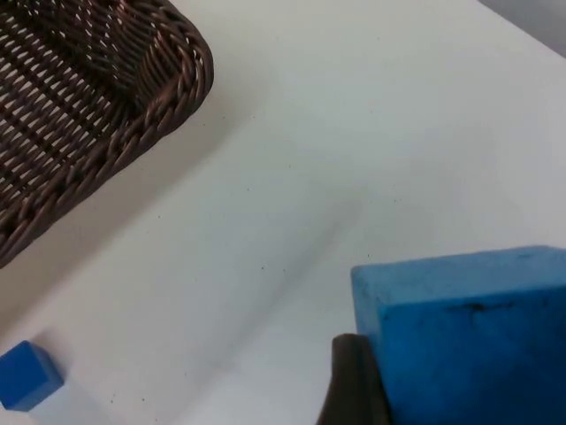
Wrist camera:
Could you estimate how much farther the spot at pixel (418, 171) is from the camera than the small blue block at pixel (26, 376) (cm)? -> 9.4 cm
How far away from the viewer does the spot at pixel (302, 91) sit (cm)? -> 42.0 cm
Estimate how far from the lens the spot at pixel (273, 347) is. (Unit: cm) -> 35.5 cm
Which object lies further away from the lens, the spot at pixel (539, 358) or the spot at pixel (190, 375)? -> the spot at pixel (190, 375)
